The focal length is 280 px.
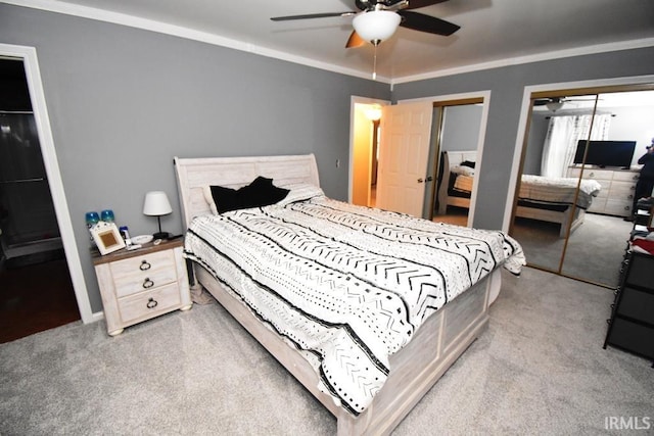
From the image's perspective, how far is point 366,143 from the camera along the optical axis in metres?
5.62

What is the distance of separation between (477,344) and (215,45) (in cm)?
356

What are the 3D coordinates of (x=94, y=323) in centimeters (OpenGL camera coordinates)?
(-203, -92, -247)

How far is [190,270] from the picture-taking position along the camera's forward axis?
2967mm

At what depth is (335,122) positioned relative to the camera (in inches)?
156

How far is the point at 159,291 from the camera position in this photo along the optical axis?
97.0 inches

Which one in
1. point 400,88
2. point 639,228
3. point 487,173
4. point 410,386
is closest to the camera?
point 410,386

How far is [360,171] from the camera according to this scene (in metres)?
5.66

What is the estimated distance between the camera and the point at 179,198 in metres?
2.79

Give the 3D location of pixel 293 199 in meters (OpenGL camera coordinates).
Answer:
(-0.37, 0.21, -3.17)

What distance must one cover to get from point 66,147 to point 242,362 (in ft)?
7.04

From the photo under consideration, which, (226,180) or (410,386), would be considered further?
(226,180)

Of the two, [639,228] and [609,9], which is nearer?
[609,9]

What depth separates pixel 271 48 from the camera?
311cm

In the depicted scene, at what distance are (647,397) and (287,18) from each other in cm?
317

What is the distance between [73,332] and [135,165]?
4.84 ft

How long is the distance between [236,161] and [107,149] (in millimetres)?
1092

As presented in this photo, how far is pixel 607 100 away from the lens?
2906 mm

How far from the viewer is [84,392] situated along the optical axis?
1769 millimetres

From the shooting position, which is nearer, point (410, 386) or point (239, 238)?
point (410, 386)

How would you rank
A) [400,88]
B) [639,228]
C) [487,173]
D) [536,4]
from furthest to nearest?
[400,88]
[487,173]
[639,228]
[536,4]

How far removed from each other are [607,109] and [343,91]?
2917 millimetres

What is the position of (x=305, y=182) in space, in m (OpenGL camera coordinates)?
(-0.29, 0.46, -3.67)
